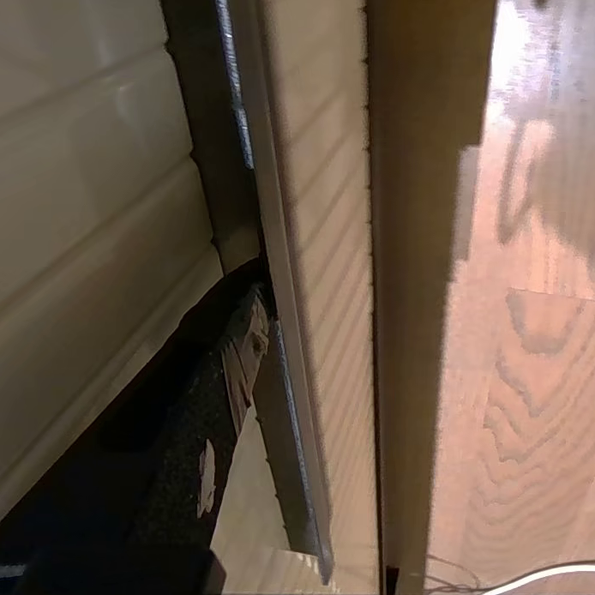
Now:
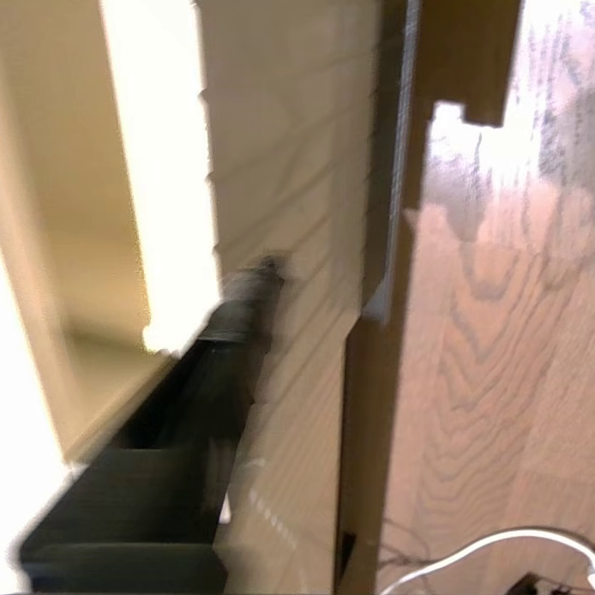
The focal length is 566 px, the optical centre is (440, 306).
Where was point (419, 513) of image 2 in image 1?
[467, 551]
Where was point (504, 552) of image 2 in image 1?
[561, 582]
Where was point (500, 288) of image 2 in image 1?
[558, 340]
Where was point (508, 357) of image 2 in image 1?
[569, 410]
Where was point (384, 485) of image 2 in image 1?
[426, 528]
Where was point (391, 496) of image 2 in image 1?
[434, 537]
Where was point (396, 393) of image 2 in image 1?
[434, 447]
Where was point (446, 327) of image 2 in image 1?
[491, 383]
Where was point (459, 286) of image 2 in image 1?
[507, 340]
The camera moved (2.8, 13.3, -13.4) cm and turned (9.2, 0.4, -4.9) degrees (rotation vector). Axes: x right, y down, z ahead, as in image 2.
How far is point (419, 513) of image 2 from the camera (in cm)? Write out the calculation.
Match in image 1: (467, 551)
Lens distortion: small
With the camera's turn undone = (467, 551) rotated by (-9.2, -0.4, 4.9) degrees = (438, 669)
Disparity in y = 669 - 513 = 156 px
Pixels from centre = 669 - 306 = 363 px
Depth = (focal length * move down - pixels from centre * move ahead) / disparity = (566 * 13.3 - 363 * (-13.4)) / 156 = (7527.8 - (-4864.2)) / 156 = 12392 / 156 = 79.4 cm
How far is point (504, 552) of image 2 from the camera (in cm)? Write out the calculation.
Match in image 1: (561, 582)
Lens distortion: small
With the camera's turn undone = (561, 582) rotated by (-9.2, -0.4, 4.9) degrees = (538, 715)
Disparity in y = 715 - 552 = 163 px
Pixels from centre = 715 - 306 = 409 px
Depth = (focal length * move down - pixels from centre * move ahead) / disparity = (566 * 13.3 - 409 * (-13.4)) / 163 = (7527.8 - (-5480.6)) / 163 = 13008.4 / 163 = 79.8 cm
